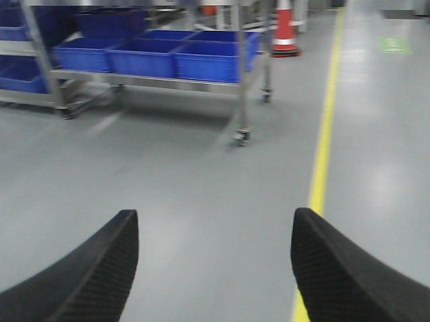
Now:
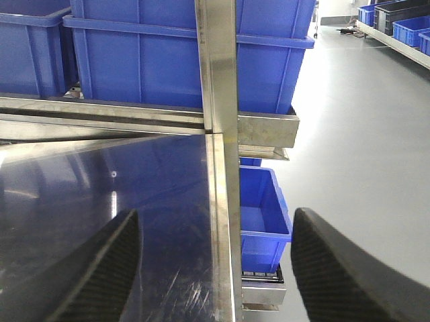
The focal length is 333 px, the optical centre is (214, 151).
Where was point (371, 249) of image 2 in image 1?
[235, 211]
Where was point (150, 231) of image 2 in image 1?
out of view
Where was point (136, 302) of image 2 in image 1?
out of view
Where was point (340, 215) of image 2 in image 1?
[208, 191]
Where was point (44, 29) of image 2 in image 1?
out of view
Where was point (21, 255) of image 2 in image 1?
out of view
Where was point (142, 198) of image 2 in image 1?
out of view
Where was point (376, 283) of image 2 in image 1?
on the gripper
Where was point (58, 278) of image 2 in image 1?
on the gripper
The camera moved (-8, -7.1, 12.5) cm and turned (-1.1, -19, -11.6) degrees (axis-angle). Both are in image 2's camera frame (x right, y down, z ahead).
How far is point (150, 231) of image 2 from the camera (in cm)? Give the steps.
In image 1: out of view, so can't triangulate
Depth by eye ≈ 41.5 cm
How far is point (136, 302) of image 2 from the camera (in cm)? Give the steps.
In image 1: out of view, so can't triangulate
Depth by eye ≈ 33.1 cm
